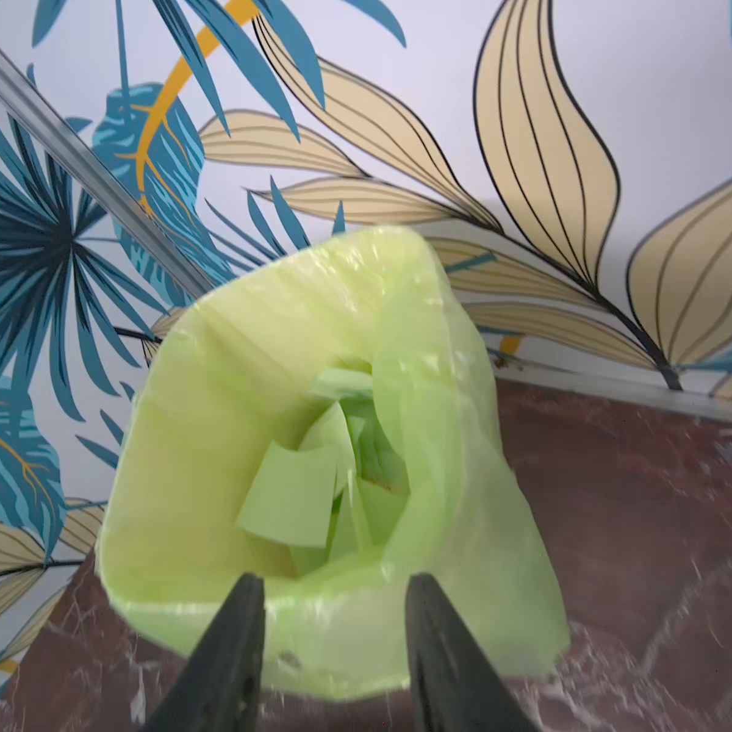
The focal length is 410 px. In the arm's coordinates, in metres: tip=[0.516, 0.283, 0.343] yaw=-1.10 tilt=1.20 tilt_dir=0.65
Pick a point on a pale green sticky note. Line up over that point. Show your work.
Pale green sticky note: at (284, 514)
Going straight down, the gripper lands at: (508, 691)
Gap right in the picture ≈ -0.127 m
Gap up in the picture ≈ 0.098 m
Picture right, in the arm's axes = (cos(yaw), sin(yaw)) = (cos(-1.10), sin(-1.10)) = (0.454, -0.891)
Picture up, in the arm's axes = (-sin(yaw), cos(yaw)) = (0.891, 0.454)
Move = gap right × picture right + gap up × picture up = -0.127 × (0.454, -0.891) + 0.098 × (0.891, 0.454) = (0.030, 0.158) m
Target = tip + move = (0.516, 0.283) + (0.030, 0.158) = (0.546, 0.441) m
Length of the move = √(0.030² + 0.158²) = 0.161 m
Lined up before the move (within 0.02 m)? 0.161 ≥ 0.02, so no
